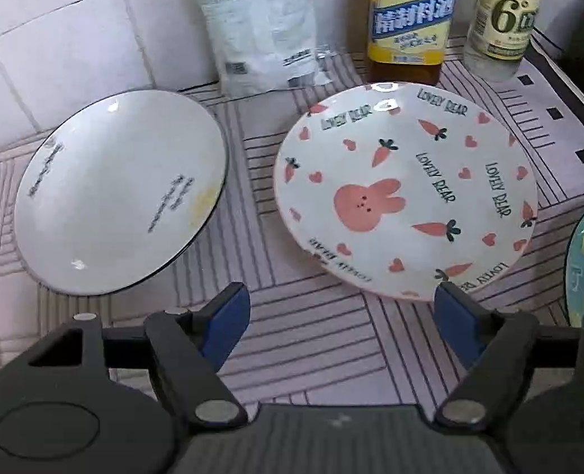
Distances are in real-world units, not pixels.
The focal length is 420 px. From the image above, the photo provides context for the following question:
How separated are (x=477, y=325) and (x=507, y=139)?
0.249m

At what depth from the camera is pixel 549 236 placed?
0.897 ft

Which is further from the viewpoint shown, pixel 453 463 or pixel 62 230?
pixel 62 230

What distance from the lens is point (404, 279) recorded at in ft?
0.879

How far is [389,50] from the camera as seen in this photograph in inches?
12.88

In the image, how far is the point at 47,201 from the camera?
1.059 ft

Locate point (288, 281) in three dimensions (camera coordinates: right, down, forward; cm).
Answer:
(-0.3, 3.0, 28.3)

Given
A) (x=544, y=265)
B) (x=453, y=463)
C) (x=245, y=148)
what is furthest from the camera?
(x=245, y=148)

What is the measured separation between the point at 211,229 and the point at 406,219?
143 mm

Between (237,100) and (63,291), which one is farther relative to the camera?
(237,100)

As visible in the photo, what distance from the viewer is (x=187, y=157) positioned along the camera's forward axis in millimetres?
327

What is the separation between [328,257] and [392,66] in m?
0.187

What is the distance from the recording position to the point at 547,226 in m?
0.276

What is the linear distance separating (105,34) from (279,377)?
0.961 ft

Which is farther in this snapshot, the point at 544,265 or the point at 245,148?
the point at 245,148

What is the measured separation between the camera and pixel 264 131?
1.124 feet

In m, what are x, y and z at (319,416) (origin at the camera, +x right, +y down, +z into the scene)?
(0.004, 0.030, 0.065)

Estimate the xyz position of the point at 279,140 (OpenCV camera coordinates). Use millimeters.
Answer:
(-10, -78, 336)

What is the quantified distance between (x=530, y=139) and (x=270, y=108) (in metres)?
0.230

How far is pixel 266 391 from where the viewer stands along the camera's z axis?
252 millimetres

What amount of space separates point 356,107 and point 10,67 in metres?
0.307

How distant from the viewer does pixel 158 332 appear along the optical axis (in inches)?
3.57

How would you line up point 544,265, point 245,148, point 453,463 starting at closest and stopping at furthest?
1. point 453,463
2. point 544,265
3. point 245,148
